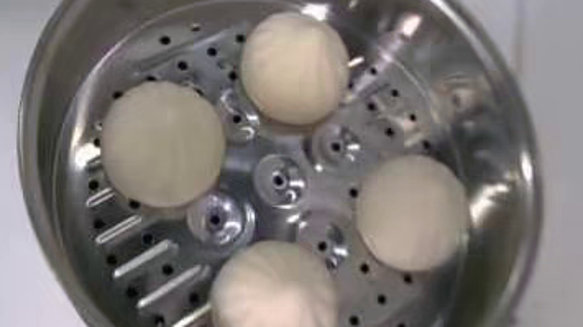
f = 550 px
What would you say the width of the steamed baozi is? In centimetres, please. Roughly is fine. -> Around 7 cm.
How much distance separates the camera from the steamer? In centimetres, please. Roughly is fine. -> Around 37 cm.
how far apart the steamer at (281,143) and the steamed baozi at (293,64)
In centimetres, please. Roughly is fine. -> Around 5 cm.
